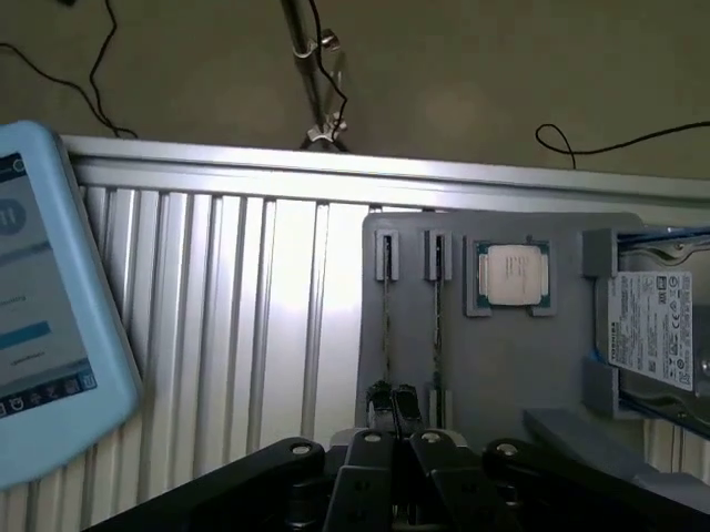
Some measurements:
The ribbed aluminium table seen at column 222, row 331 and the surface at column 677, row 447 are 350 millimetres apart.
The surface at column 696, row 299 and the grey plastic parts tray seen at column 499, row 366 are 130 millimetres apart.
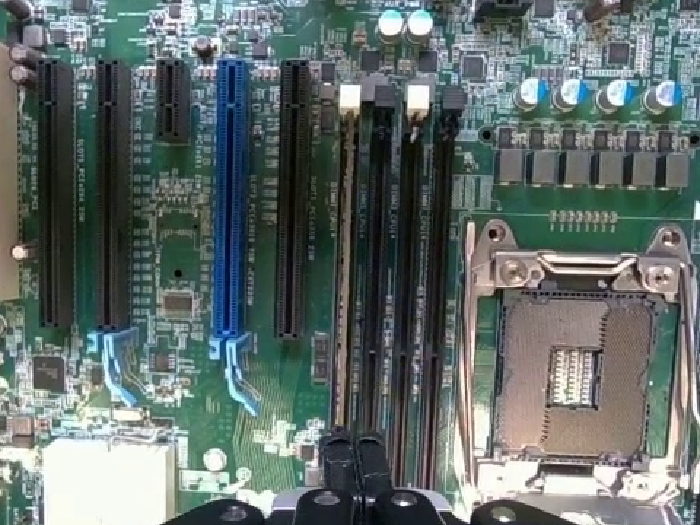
The surface at column 318, row 120 and the motherboard seen at column 190, row 226 are 56 millimetres apart.
The surface at column 474, row 328 and the surface at column 584, row 232 are 48 millimetres apart.
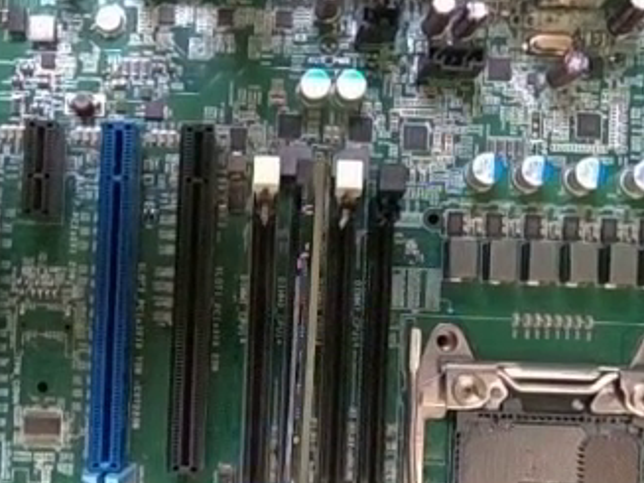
The surface at column 296, row 190 and the surface at column 544, row 164 are 64 millimetres apart.
The surface at column 225, row 282 and the surface at column 26, row 304 are 54 millimetres apart.
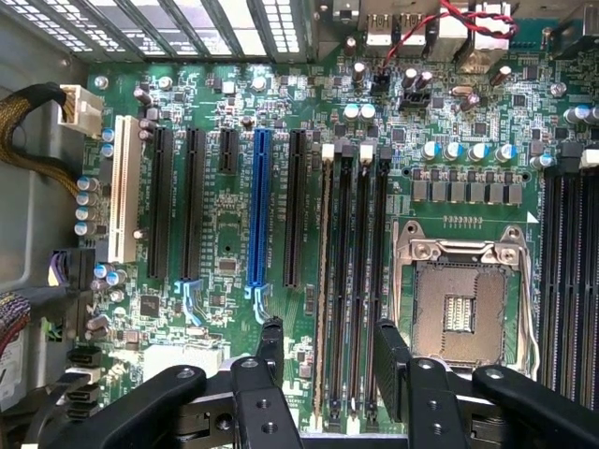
The empty processor socket seen at column 460, row 303 and the surface at column 50, row 26 are 266 millimetres apart.
The surface at column 575, row 36 and the surface at column 401, row 272 are 152 millimetres apart.
